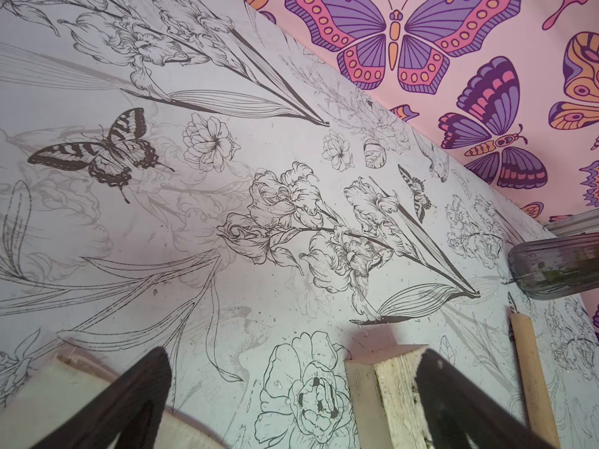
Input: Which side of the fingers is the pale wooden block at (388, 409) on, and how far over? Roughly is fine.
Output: right 7 centimeters
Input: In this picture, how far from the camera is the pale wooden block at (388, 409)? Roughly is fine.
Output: 20 centimeters
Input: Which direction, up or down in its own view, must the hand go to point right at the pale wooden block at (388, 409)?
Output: down
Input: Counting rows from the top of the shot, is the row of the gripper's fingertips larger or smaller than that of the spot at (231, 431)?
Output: smaller
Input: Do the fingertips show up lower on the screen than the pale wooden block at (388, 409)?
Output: no
